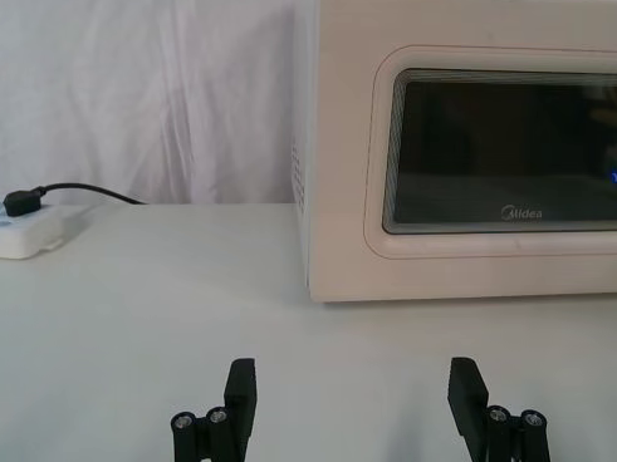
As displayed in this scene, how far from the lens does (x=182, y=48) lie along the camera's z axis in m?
0.61

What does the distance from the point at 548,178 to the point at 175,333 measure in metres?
0.31

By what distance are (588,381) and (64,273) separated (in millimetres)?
438

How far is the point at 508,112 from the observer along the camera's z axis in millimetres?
344

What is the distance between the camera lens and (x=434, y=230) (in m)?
0.38

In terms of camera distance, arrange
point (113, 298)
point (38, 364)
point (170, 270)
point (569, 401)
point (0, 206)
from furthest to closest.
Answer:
1. point (0, 206)
2. point (170, 270)
3. point (113, 298)
4. point (38, 364)
5. point (569, 401)

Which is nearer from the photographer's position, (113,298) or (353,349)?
(353,349)

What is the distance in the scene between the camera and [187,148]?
2.152ft

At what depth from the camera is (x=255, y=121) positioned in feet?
2.13

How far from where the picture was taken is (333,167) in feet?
1.13

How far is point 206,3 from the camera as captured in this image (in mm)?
588

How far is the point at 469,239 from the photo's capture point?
0.38 metres

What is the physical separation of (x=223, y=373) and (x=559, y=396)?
222mm

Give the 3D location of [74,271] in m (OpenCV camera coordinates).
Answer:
(-0.214, 0.037, 0.464)

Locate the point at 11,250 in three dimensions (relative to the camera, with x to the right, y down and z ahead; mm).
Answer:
(-281, 18, 480)

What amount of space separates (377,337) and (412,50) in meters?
0.21

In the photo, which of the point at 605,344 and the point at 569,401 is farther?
the point at 605,344

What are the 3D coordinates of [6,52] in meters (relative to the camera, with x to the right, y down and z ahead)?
(-0.363, -0.216, 0.595)

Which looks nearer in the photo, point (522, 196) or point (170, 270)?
point (522, 196)

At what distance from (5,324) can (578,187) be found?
1.493 feet

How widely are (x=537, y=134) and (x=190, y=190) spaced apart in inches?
18.12

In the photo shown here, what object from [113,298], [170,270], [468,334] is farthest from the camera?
[170,270]

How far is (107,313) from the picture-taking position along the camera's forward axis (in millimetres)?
406
